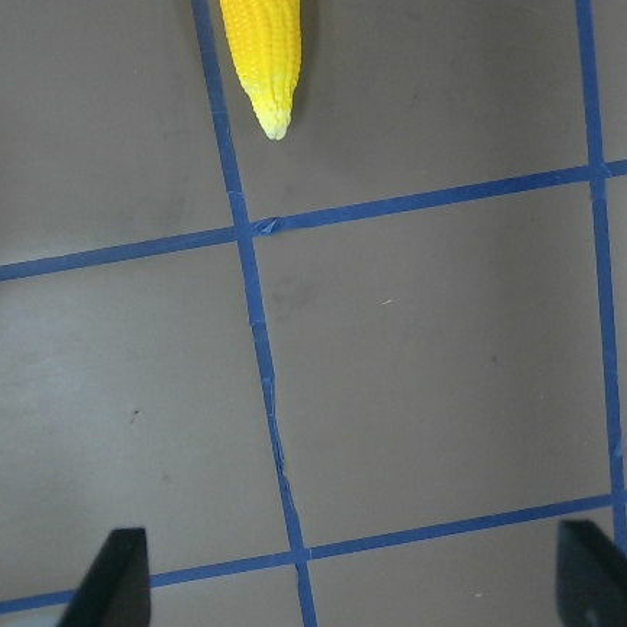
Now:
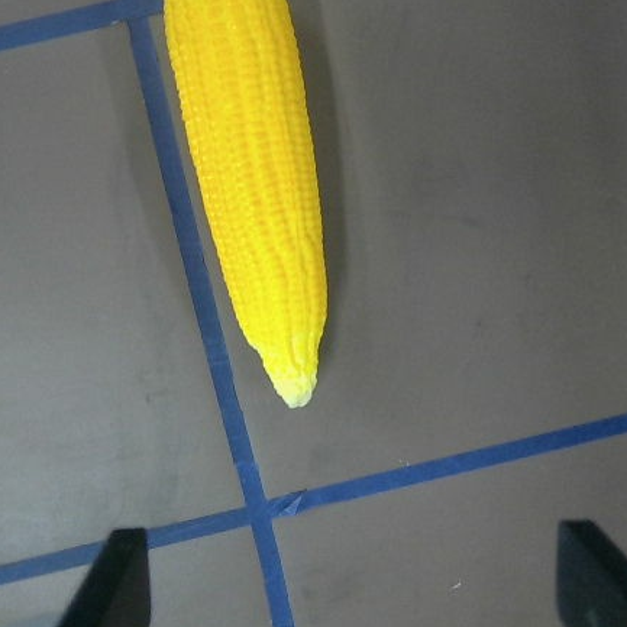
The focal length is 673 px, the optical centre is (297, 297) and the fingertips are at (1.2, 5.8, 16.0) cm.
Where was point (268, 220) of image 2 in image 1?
out of view
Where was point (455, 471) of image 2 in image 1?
[391, 211]
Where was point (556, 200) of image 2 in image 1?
[477, 4]
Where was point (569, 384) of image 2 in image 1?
[480, 149]
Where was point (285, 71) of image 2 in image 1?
out of view
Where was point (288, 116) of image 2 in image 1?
out of view
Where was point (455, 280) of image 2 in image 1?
[398, 60]
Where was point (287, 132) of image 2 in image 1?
out of view
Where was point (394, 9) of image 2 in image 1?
out of view
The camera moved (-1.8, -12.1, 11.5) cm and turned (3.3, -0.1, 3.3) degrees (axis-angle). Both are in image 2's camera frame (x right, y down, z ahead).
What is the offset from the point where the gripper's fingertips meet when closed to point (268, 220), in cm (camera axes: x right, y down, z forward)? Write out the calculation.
In image 1: out of view, so can't triangulate
Estimated depth ≈ 26.5 cm
Right of the camera = (x - centre x) · depth / focal length = (268 - 297) · 26.5 / 673 = -1.1 cm
Down from the camera = (y - centre y) · depth / focal length = (220 - 297) · 26.5 / 673 = -3.0 cm
Offset = (right, down, depth) - fingertips = (-1.1, -3.0, 26.5) - (1.2, 5.8, 16.0) = (-2.3, -8.8, 10.5) cm
Would closing now pinch that exact spot? no
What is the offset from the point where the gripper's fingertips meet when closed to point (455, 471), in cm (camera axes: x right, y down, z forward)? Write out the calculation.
In image 1: (391, 211)
Lens distortion: small
With the camera's turn undone = (391, 211) rotated by (-3.3, 0.1, -3.3) degrees = (388, 245)
Parallax in y = 245 - 471 = -226 px
Pixels from centre = 245 - 297 = -52 px
Depth = (focal length · move down - pixels from centre · move ahead) / parallax = (673 · (-12.1) - (-52) · 11.5) / (-226) = (-8143.3 - (-598)) / (-226) = -7545.3 / (-226) = 33.4 cm
Right of the camera = (x - centre x) · depth / focal length = (455 - 297) · 33.4 / 673 = 7.8 cm
Down from the camera = (y - centre y) · depth / focal length = (471 - 297) · 33.4 / 673 = 8.6 cm
Offset = (right, down, depth) - fingertips = (7.8, 8.6, 33.4) - (1.2, 5.8, 16.0) = (6.6, 2.8, 17.4) cm
Would closing now pinch that exact spot? no
